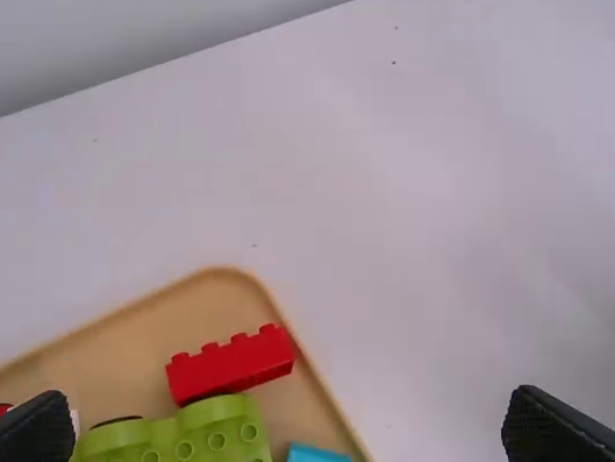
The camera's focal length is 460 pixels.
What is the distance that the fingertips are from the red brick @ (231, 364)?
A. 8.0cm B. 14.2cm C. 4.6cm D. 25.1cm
B.
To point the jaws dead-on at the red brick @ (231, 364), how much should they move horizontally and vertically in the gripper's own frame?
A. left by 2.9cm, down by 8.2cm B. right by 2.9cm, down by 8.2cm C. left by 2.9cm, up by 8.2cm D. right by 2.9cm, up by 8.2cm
A.
